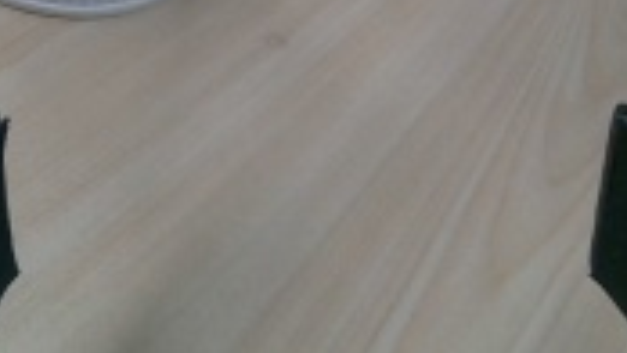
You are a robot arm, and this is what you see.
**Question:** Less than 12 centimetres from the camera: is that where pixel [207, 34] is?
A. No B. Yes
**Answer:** A

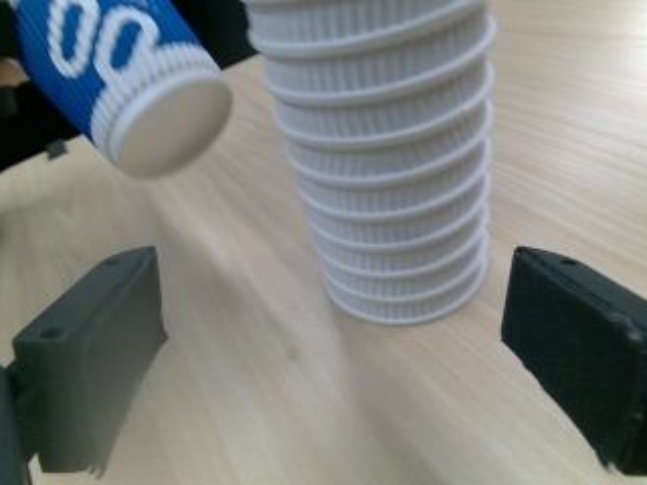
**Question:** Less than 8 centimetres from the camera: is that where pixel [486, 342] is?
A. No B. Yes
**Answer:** A

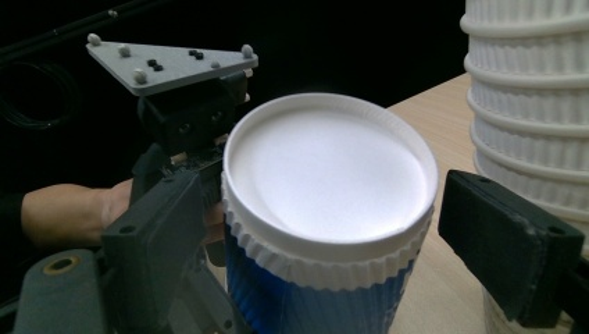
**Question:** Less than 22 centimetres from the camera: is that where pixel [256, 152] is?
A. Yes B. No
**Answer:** A

